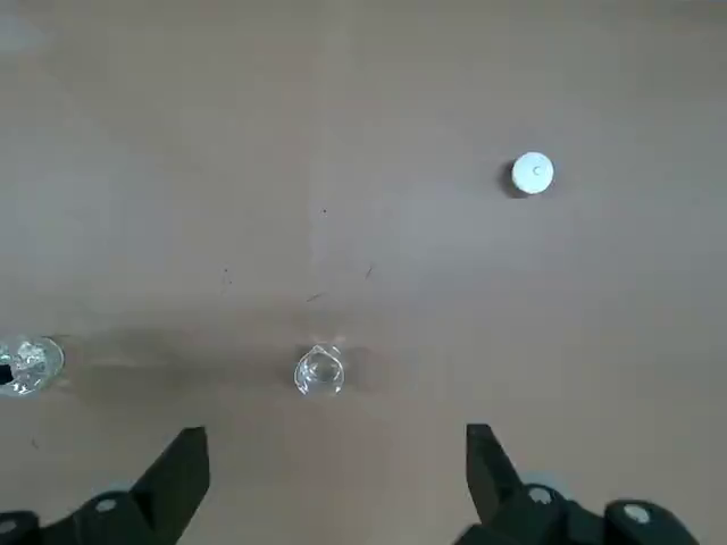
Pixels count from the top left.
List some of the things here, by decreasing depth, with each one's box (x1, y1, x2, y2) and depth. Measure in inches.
- clear glass jar: [294, 344, 344, 395]; 23.6 in
- white plastic cap: [512, 152, 554, 194]; 22.1 in
- clear glass jar: [0, 335, 65, 396]; 21.6 in

